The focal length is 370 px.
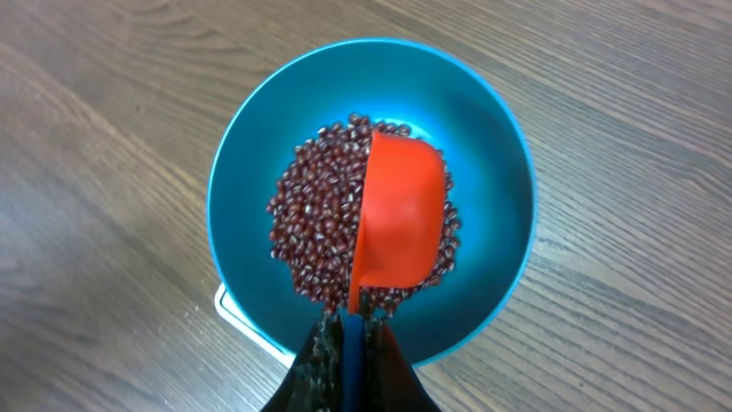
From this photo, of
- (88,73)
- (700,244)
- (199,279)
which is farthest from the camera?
(88,73)

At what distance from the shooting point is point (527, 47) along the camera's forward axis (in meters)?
0.28

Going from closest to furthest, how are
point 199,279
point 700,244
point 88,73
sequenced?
point 700,244 → point 199,279 → point 88,73

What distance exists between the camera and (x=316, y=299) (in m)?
0.23

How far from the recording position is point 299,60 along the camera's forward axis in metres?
0.20

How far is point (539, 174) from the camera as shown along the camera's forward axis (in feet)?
0.87

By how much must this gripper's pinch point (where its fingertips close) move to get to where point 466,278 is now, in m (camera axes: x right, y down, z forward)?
(0.060, 0.009, 0.122)

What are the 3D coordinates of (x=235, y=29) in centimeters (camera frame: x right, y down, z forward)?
(-11.4, -15.6, 32.9)

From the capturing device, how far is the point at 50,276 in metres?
0.34

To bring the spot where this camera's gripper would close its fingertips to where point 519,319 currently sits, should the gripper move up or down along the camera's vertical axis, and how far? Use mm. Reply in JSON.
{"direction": "down", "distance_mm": 46}

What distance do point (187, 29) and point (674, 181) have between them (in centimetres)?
41.0

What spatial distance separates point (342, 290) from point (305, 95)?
0.394 ft

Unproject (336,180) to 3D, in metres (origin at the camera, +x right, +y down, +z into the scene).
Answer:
(-0.017, -0.015, 0.236)

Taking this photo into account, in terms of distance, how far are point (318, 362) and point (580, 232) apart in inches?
9.74

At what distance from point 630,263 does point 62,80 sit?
1.692ft

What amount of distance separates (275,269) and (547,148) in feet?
0.68

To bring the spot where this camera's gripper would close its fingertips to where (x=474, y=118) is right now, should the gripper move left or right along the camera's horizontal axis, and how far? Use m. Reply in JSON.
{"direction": "right", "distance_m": 0.060}

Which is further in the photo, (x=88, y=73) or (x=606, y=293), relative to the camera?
(x=88, y=73)

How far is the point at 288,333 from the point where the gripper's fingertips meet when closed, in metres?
0.11

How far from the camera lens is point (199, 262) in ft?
1.02

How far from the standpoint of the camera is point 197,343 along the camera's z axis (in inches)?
11.91

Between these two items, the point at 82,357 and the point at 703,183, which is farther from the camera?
the point at 82,357

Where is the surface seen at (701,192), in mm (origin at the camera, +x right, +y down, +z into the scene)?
(225, -8, 244)

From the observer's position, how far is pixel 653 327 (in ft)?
0.79

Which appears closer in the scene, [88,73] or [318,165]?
[318,165]

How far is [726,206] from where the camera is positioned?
0.24m

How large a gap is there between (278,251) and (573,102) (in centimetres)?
23.3
